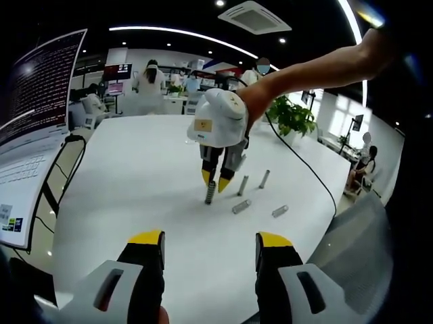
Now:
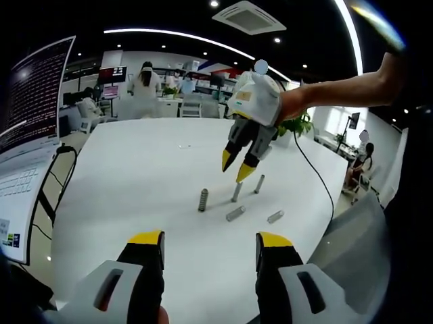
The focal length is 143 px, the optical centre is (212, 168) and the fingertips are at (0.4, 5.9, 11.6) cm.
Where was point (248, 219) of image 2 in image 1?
[252, 214]
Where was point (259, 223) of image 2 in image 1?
[264, 217]
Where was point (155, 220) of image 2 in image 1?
[159, 213]
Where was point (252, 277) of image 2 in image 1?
[252, 275]
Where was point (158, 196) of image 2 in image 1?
[163, 190]
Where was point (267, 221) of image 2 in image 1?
[272, 215]
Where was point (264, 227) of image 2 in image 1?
[265, 225]
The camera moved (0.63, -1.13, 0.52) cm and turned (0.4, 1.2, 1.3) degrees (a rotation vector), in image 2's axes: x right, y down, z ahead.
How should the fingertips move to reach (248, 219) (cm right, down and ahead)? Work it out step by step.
Same point in image 1: (252, 214)
Lens distortion: small
Without the rotation = (252, 214) rotated by (-0.4, -1.2, -1.3) degrees = (250, 214)
Disparity in y = 214 - 219 = -5 px, too small to triangulate
Depth: about 30.1 cm
Right of the camera: about 8.0 cm
Down from the camera: about 11.6 cm
From the fingertips = (right, down, depth) - fingertips = (8.0, 11.6, 30.1) - (0.4, 5.9, 11.6) = (7.6, 5.7, 18.5) cm
Would closing now pinch that exact spot? no
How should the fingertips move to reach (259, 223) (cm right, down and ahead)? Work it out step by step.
Same point in image 1: (264, 217)
Lens distortion: small
Without the rotation = (264, 217) rotated by (-0.4, -1.2, -1.3) degrees = (262, 217)
Disparity in y = 217 - 223 = -6 px, too small to triangulate
Depth: about 29.4 cm
Right of the camera: about 10.5 cm
Down from the camera: about 12.5 cm
From the fingertips = (right, down, depth) - fingertips = (10.5, 12.5, 29.4) - (0.4, 5.9, 11.6) = (10.1, 6.6, 17.8) cm
Would closing now pinch that exact spot? no
